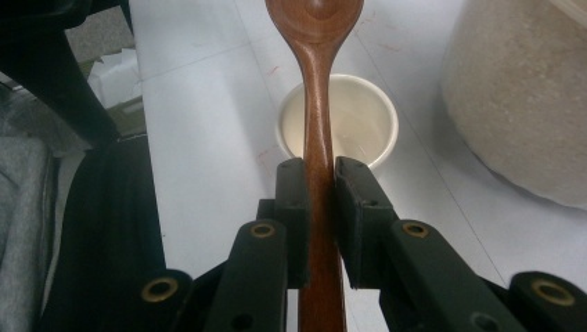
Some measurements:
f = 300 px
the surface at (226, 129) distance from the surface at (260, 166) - 4.6 centimeters
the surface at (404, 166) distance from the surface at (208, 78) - 18.2 centimeters
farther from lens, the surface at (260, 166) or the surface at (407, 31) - the surface at (407, 31)
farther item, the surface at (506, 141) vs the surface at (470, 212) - the surface at (470, 212)
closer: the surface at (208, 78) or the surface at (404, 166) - the surface at (404, 166)
